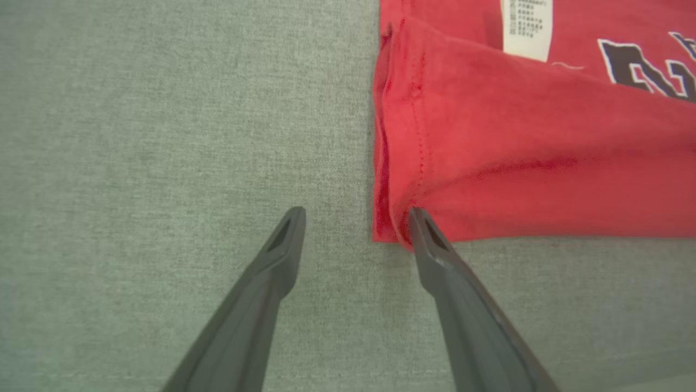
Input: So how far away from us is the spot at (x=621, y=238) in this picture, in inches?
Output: The range from the camera to the spot at (x=621, y=238) is 5.1 inches.
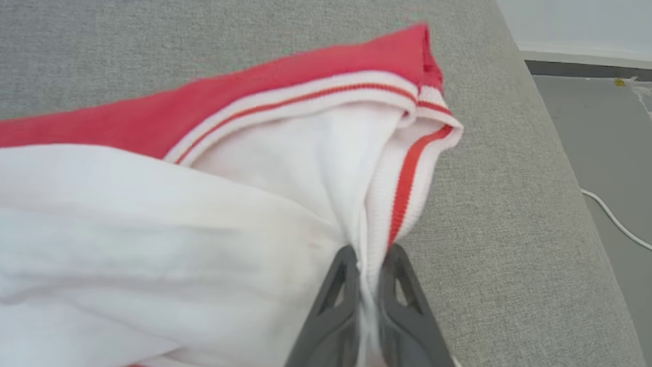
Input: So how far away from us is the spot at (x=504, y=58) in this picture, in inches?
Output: The range from the camera to the spot at (x=504, y=58) is 11.9 inches.
